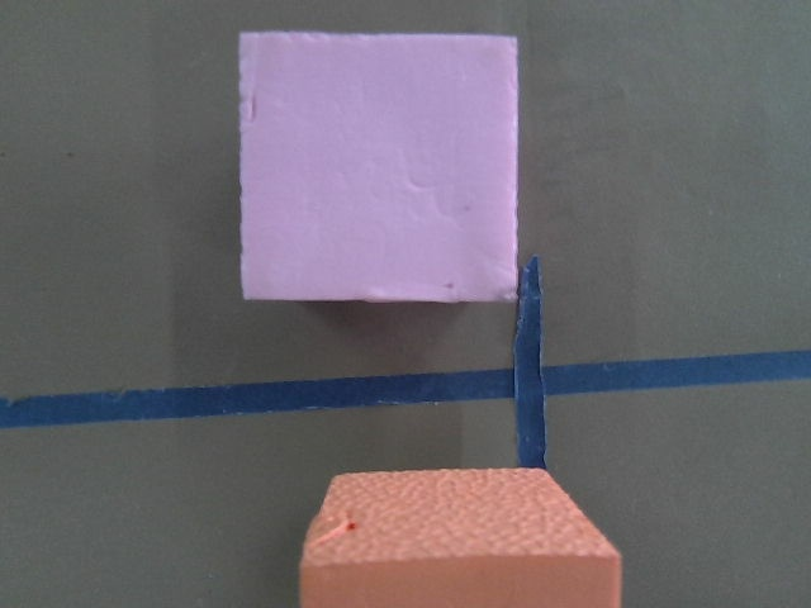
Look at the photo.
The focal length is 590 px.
what depth is the pink block at (380, 165) at

129mm

The pink block at (380, 165) width?

61mm

distance camera the orange block at (459, 540)

113mm

